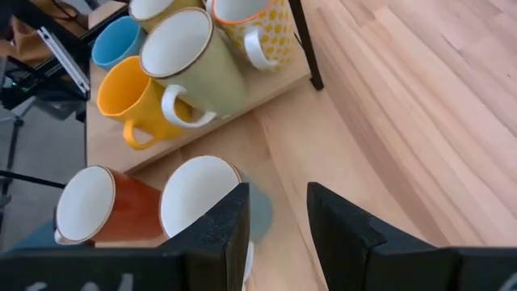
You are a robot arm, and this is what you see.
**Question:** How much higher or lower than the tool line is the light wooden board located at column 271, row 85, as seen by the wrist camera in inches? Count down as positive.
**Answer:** -0.3

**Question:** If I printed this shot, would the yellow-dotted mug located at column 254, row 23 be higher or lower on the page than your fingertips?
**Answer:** higher

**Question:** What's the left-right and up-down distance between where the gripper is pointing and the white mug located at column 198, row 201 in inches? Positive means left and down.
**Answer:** 2.8, 3.6

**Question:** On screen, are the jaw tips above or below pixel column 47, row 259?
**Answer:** above

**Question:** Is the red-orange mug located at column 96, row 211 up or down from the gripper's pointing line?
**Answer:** down

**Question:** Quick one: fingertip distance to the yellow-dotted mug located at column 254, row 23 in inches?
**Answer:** 8.9

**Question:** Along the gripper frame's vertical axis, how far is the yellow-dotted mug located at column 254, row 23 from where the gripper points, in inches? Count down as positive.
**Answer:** -3.2

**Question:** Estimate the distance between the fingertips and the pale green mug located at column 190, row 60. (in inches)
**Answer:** 8.3

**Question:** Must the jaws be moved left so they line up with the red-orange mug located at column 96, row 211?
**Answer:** yes

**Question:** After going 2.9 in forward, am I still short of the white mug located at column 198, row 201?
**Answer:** yes

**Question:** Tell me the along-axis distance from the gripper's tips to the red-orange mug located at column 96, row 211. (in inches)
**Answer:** 6.2

